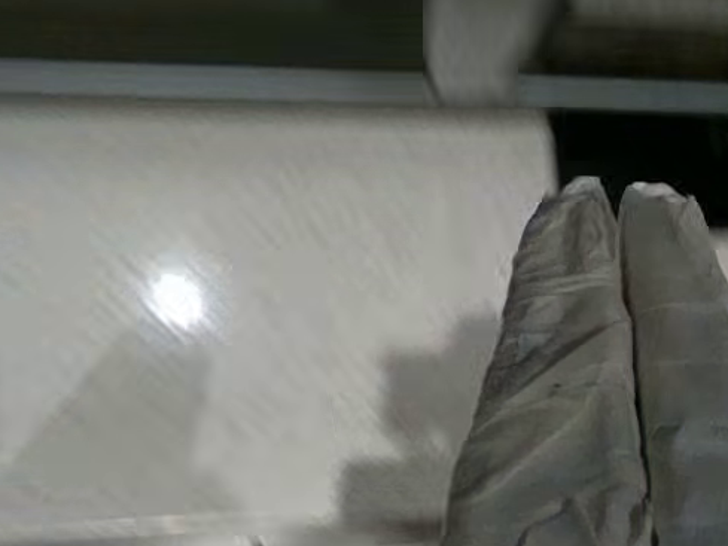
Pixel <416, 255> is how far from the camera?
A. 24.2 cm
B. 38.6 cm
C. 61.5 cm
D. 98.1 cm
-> B
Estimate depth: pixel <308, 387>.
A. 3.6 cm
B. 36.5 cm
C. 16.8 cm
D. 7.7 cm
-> B
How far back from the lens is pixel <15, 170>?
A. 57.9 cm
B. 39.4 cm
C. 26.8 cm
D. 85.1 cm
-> B
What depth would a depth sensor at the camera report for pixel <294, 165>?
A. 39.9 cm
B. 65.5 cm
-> A
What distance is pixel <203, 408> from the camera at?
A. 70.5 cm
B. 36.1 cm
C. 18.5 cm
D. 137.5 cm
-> B
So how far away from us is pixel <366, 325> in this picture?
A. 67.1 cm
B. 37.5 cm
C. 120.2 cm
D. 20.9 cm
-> B
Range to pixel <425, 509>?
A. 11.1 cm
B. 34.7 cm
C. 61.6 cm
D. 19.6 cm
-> B
